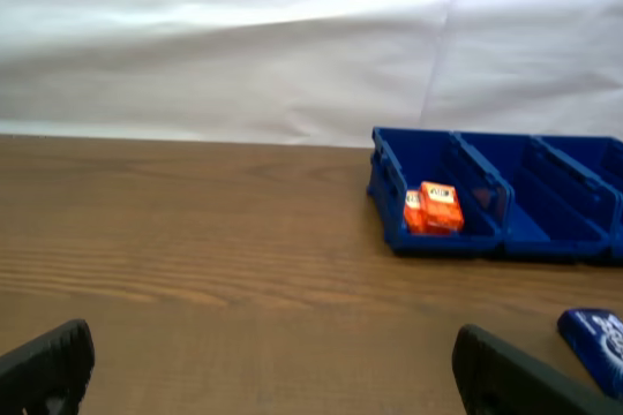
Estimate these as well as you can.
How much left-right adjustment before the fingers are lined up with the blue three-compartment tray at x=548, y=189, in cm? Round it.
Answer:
Right 29 centimetres.
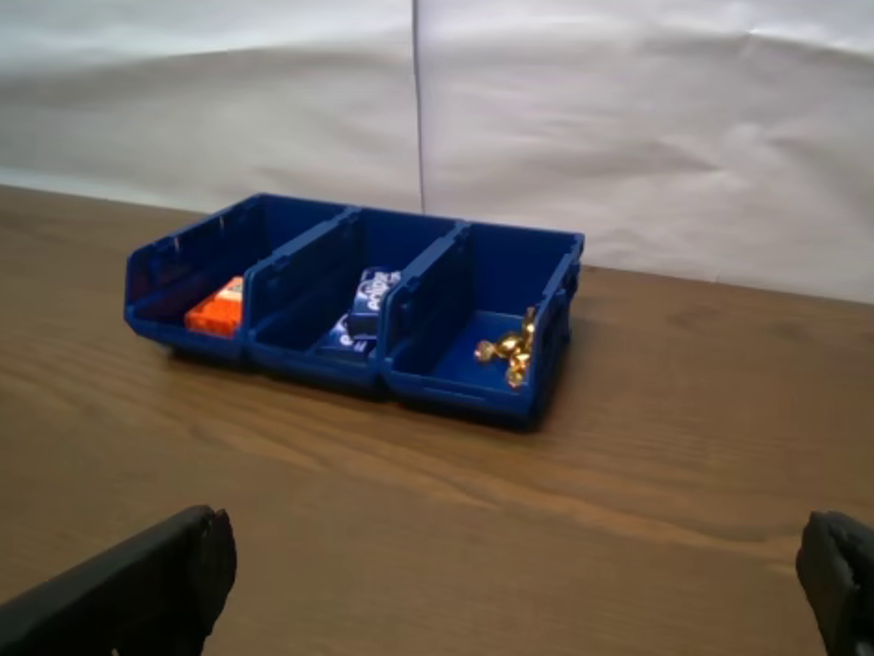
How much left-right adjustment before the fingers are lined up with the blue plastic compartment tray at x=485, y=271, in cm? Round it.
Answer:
Left 4 centimetres.
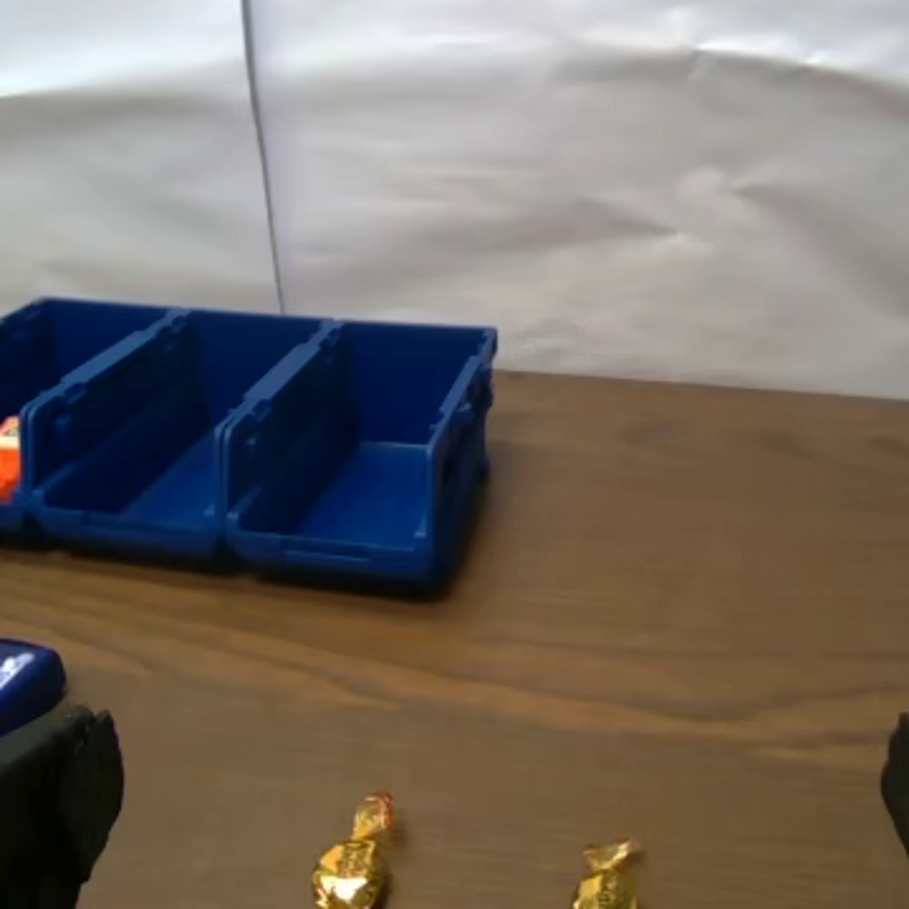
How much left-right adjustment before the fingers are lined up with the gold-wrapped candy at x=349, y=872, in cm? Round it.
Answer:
Left 5 centimetres.
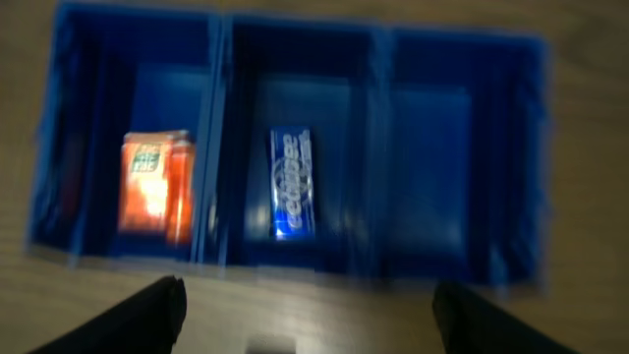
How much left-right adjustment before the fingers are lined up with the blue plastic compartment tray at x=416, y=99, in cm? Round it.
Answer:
Right 8 centimetres.
